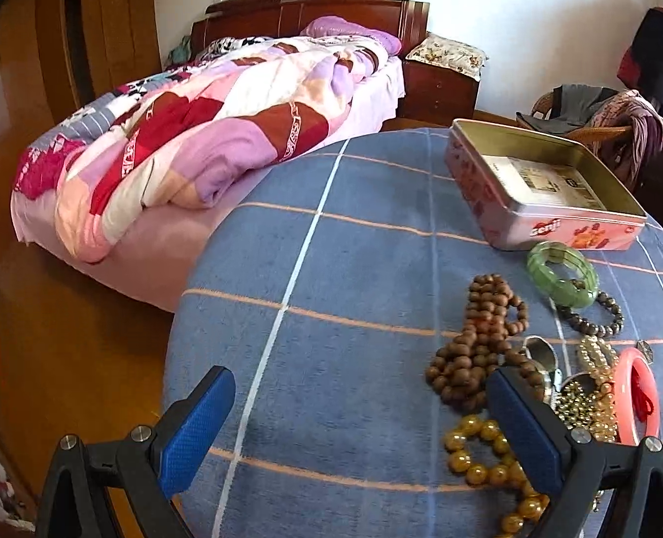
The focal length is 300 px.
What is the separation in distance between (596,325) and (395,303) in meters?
0.150

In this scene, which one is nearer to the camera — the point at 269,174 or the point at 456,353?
the point at 456,353

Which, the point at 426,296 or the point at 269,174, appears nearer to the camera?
the point at 426,296

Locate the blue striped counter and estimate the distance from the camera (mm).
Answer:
(357, 248), 210 mm

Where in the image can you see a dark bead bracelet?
(598, 319)

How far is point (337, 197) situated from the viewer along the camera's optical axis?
247 millimetres

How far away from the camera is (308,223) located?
0.738 feet

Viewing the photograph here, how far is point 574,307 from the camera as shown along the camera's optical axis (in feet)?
0.519

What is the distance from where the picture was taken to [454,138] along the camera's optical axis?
0.857ft

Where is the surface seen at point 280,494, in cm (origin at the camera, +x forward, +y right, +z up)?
(10.3, -2.4, -9.6)

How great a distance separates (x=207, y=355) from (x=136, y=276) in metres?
0.679

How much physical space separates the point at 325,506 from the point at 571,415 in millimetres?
135

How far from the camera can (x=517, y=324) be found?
0.497 feet

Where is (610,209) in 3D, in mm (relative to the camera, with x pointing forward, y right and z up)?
(236, 320, 76)

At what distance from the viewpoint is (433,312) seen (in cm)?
17.6

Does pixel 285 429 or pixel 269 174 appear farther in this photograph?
pixel 269 174

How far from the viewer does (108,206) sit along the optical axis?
0.510m

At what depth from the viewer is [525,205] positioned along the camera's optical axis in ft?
0.584

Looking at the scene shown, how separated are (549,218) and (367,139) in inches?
8.24
